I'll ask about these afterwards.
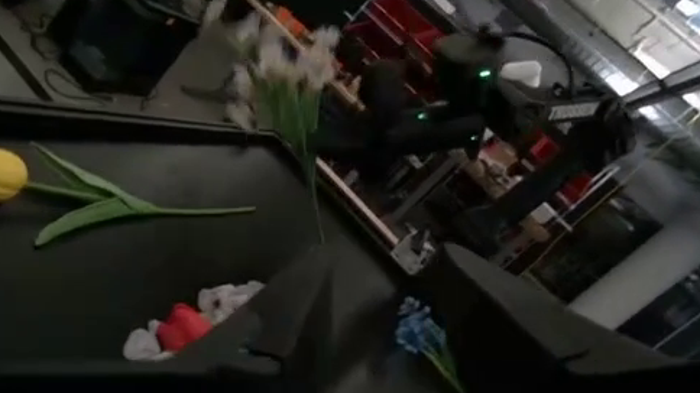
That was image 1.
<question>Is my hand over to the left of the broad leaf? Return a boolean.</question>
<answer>false</answer>
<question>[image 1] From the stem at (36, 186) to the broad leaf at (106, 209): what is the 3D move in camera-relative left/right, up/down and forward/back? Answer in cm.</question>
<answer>right: 3.6 cm, down: 1.8 cm, forward: 2.9 cm</answer>
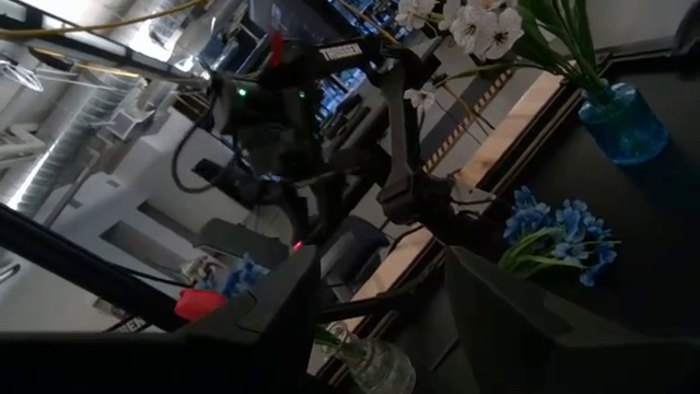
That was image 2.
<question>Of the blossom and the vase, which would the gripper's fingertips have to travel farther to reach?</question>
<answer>the vase</answer>
